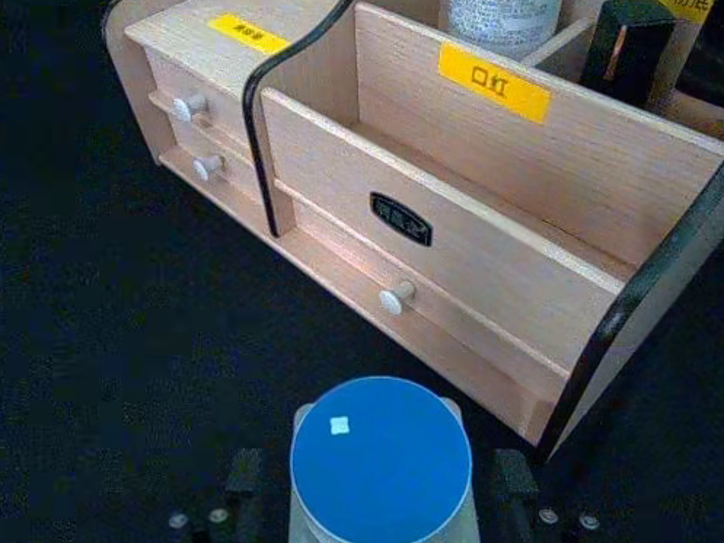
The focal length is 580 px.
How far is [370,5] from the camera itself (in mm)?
257

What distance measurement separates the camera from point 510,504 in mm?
140

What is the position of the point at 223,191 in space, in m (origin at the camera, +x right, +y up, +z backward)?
(-0.077, 0.045, -0.320)

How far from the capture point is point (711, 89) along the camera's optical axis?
0.612ft

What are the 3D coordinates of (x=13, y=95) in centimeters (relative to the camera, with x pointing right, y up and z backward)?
(-25.4, 12.8, -41.3)

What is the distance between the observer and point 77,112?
0.40 meters

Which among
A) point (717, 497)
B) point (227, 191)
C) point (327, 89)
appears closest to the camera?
point (717, 497)

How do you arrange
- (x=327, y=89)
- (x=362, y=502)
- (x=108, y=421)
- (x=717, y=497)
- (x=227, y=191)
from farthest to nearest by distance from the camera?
(x=227, y=191) → (x=327, y=89) → (x=108, y=421) → (x=717, y=497) → (x=362, y=502)

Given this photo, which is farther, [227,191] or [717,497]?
[227,191]

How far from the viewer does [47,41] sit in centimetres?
46.5

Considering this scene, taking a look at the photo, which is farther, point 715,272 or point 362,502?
point 715,272

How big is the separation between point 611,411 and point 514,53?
15.0 centimetres

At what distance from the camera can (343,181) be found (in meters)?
0.23

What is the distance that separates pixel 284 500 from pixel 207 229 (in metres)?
0.16

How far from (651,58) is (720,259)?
0.417 ft

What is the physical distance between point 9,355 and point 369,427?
0.19 m

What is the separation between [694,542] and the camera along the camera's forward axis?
0.20 meters

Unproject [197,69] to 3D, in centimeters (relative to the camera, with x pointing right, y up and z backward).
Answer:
(-7.5, 9.2, -26.2)

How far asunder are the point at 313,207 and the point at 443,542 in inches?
5.87

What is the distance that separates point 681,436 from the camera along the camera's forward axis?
22.4 cm

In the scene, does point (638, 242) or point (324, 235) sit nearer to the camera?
point (638, 242)

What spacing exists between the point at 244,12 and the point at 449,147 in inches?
5.19

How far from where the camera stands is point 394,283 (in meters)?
0.26
